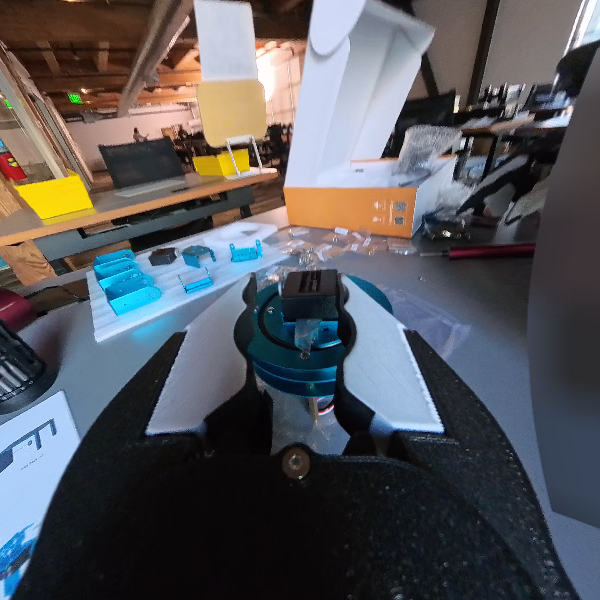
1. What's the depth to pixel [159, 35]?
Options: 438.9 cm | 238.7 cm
438.9 cm
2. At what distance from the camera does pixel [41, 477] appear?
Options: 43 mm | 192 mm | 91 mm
192 mm
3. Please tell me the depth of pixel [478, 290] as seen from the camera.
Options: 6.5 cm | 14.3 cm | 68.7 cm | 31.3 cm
31.3 cm
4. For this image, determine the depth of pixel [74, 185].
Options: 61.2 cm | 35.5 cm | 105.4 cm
105.4 cm
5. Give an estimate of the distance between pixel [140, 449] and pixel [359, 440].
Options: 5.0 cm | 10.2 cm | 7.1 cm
5.0 cm
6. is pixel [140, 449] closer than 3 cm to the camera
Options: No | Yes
No
